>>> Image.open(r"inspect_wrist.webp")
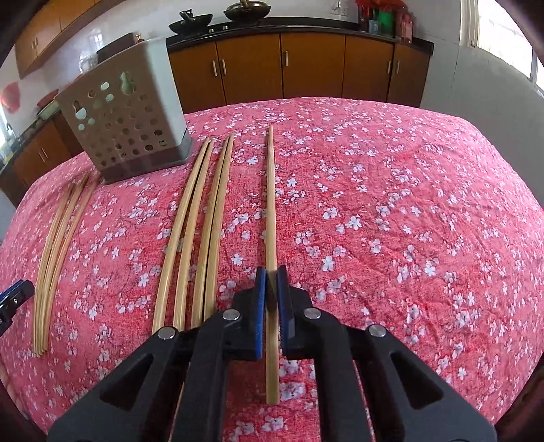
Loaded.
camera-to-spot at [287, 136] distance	226 mm
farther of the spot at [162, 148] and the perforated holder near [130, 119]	the spot at [162, 148]
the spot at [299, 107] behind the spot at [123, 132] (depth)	119 mm
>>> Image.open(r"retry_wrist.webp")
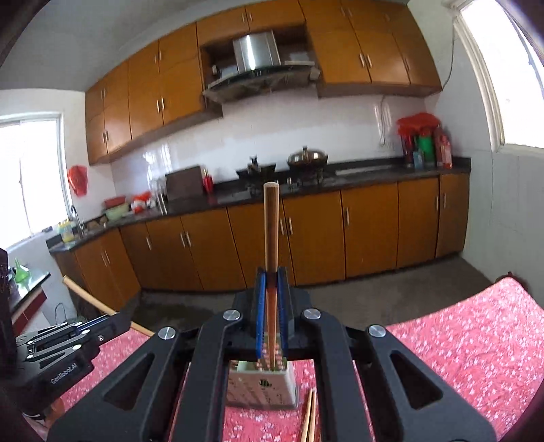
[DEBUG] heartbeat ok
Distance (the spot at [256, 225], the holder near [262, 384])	1205 mm
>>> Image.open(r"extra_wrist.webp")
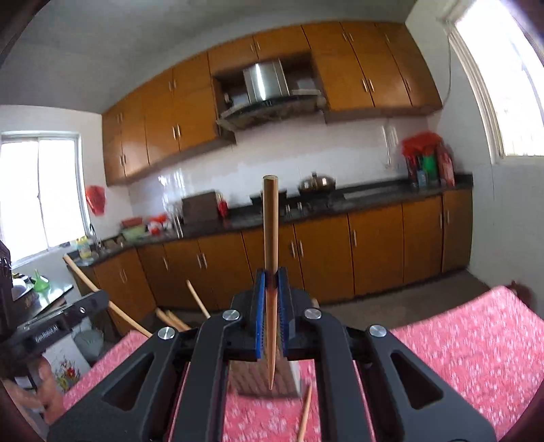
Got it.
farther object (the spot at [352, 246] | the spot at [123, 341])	the spot at [352, 246]
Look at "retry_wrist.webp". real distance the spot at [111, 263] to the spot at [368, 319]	2016 mm
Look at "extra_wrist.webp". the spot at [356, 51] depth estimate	1229 mm
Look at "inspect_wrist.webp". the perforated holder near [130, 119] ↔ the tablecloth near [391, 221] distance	253 mm
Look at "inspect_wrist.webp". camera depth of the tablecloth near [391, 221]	145 mm
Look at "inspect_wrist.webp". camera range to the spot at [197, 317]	110 mm
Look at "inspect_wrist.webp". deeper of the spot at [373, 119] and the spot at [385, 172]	the spot at [373, 119]
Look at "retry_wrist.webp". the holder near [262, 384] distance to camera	196 mm
